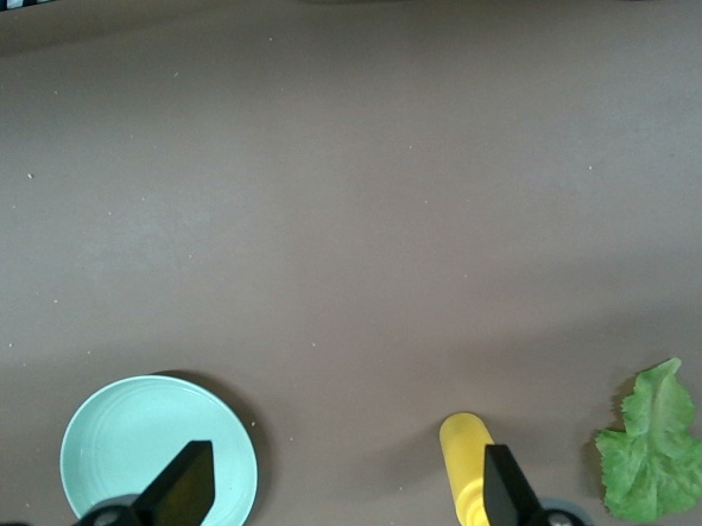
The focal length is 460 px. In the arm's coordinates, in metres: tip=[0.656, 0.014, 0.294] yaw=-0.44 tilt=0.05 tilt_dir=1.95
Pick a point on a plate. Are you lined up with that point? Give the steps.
Plate: pixel (131, 428)
Where the gripper would land: (380, 323)
Error right in the image ≈ -0.257 m
Error up in the image ≈ -0.106 m
Image right, in the arm's axes = (cos(yaw), sin(yaw)) = (cos(-0.44), sin(-0.44)) = (0.905, -0.426)
Image up, in the arm's axes = (-sin(yaw), cos(yaw)) = (0.426, 0.905)
Move = error right × image right + error up × image up = -0.257 × (0.905, -0.426) + (-0.106) × (0.426, 0.905) = (-0.278, 0.014) m
Goal = tip + move = (0.656, 0.014) + (-0.278, 0.014) = (0.378, 0.028) m
Distance to move = √((-0.278)² + 0.014²) = 0.278 m
Lined up (within 0.02 m)? 0.278 ≥ 0.02, so no
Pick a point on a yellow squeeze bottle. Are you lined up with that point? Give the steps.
Yellow squeeze bottle: pixel (466, 436)
Where the gripper would land: (380, 323)
Error right in the image ≈ 0.077 m
Error up in the image ≈ -0.096 m
Image right, in the arm's axes = (cos(yaw), sin(yaw)) = (cos(-0.44), sin(-0.44)) = (0.905, -0.426)
Image up, in the arm's axes = (-sin(yaw), cos(yaw)) = (0.426, 0.905)
Move = error right × image right + error up × image up = 0.077 × (0.905, -0.426) + (-0.096) × (0.426, 0.905) = (0.029, -0.120) m
Goal = tip + move = (0.656, 0.014) + (0.029, -0.120) = (0.685, -0.106) m
Distance to move = √(0.029² + (-0.120)²) = 0.123 m
Lined up (within 0.02 m)? 0.123 ≥ 0.02, so no
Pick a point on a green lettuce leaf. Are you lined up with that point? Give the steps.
Green lettuce leaf: pixel (656, 469)
Where the gripper would land: (380, 323)
Error right in the image ≈ 0.276 m
Error up in the image ≈ -0.152 m
Image right, in the arm's axes = (cos(yaw), sin(yaw)) = (cos(-0.44), sin(-0.44)) = (0.905, -0.426)
Image up, in the arm's axes = (-sin(yaw), cos(yaw)) = (0.426, 0.905)
Move = error right × image right + error up × image up = 0.276 × (0.905, -0.426) + (-0.152) × (0.426, 0.905) = (0.185, -0.255) m
Goal = tip + move = (0.656, 0.014) + (0.185, -0.255) = (0.841, -0.241) m
Distance to move = √(0.185² + (-0.255)²) = 0.315 m
Lined up (within 0.02 m)? 0.315 ≥ 0.02, so no
